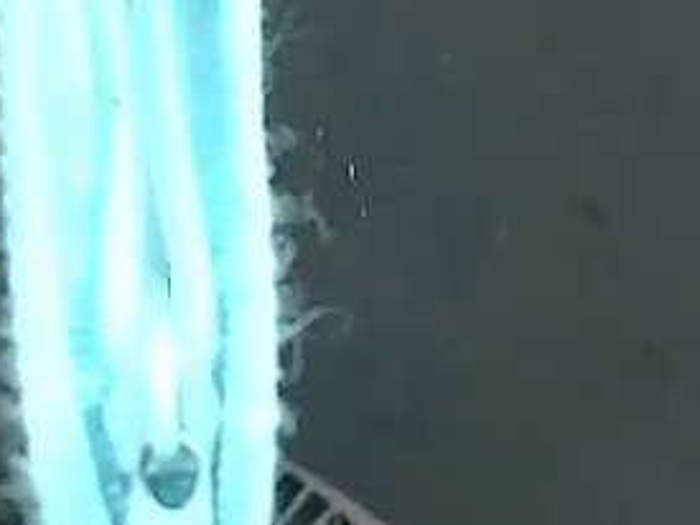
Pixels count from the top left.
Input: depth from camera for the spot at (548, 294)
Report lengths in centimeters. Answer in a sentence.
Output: It's about 36.7 centimetres away.
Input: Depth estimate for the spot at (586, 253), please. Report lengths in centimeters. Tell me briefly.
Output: Maybe 37.9 centimetres.
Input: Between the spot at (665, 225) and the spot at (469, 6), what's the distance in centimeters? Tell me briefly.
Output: Just about 9.8 centimetres.
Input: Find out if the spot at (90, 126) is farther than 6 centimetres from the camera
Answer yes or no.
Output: Yes.
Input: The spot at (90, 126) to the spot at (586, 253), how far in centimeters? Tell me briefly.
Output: About 28.2 centimetres, straight-line.
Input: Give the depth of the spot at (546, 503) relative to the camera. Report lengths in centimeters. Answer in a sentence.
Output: I'd say 34.5 centimetres.
